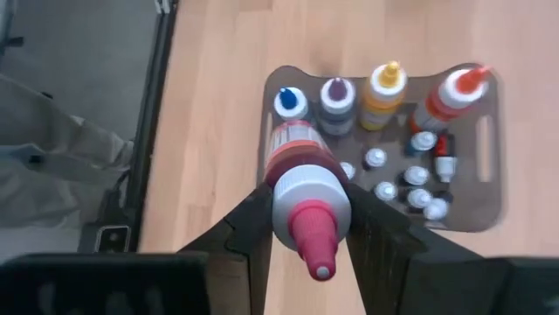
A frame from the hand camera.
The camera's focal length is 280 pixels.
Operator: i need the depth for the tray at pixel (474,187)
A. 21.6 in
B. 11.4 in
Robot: B.
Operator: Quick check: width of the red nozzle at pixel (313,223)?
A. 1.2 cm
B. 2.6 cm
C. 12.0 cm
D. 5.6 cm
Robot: A.
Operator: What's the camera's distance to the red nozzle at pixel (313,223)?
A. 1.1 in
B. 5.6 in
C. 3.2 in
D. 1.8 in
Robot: C.
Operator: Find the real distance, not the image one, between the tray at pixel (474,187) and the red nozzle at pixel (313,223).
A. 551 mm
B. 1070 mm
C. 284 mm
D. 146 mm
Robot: C.
